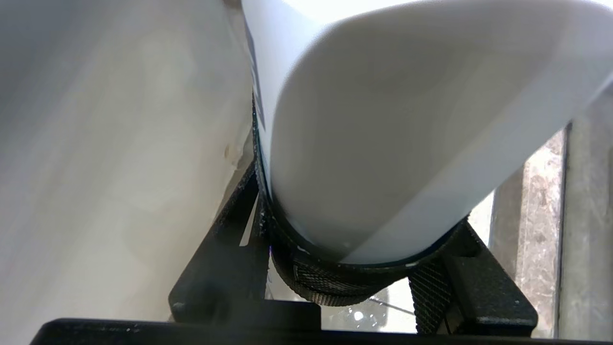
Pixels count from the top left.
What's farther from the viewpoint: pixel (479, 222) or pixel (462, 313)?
Pixel (479, 222)

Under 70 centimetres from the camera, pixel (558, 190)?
Yes

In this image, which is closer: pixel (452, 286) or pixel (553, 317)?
Pixel (452, 286)

